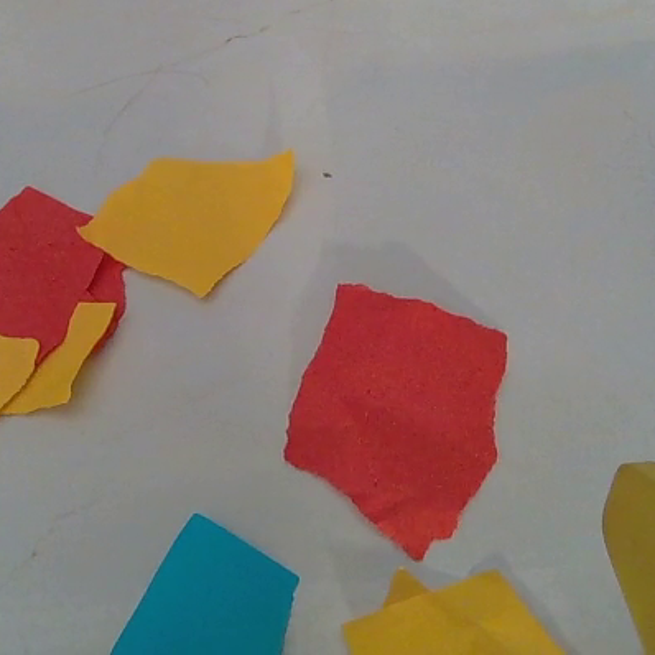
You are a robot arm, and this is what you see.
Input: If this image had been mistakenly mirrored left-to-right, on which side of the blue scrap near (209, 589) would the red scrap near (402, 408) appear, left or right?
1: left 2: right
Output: 1
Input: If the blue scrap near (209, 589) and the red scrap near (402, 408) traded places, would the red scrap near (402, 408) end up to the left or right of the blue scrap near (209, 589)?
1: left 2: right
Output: 1
